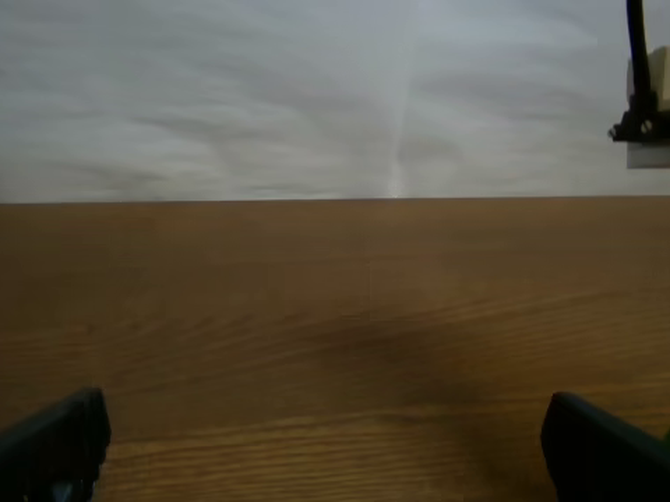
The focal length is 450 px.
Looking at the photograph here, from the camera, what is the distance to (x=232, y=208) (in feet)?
2.01

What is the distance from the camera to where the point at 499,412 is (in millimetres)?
339

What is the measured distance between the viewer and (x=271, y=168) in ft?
2.06

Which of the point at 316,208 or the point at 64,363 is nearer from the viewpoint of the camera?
the point at 64,363

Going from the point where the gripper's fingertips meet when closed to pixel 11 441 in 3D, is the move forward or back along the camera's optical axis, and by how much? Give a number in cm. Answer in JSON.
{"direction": "back", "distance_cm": 2.5}

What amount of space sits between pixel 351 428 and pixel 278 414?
0.169 ft

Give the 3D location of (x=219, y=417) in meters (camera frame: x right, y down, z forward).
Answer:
(-0.080, 0.115, 0.308)

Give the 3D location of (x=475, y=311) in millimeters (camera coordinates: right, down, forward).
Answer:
(138, 60, 450)

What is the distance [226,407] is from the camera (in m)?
0.32

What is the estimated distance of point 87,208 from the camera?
573 mm

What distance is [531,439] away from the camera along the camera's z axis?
317 mm

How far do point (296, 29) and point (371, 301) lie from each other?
344mm

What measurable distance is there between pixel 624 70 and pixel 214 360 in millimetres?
702

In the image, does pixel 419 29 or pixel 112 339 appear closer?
pixel 112 339

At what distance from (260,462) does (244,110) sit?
440 mm

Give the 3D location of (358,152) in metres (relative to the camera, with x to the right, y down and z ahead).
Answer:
(0.032, -0.140, 0.645)

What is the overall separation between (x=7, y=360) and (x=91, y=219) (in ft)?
0.83

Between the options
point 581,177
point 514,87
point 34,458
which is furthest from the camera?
point 581,177

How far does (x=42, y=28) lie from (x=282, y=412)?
48.7 centimetres

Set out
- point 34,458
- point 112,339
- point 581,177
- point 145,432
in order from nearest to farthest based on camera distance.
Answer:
point 34,458, point 145,432, point 112,339, point 581,177

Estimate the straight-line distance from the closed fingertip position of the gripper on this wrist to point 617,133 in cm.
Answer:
22.3

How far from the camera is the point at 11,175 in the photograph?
0.55 m

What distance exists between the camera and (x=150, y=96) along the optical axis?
21.48 inches

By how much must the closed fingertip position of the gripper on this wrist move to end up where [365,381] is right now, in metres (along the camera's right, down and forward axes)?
(0.026, 0.066, 0.257)

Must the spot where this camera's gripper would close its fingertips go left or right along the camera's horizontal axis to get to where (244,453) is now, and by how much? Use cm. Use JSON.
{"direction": "left", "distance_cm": 5.5}

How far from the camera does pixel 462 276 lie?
51.0 centimetres

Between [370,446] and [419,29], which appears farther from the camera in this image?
[419,29]
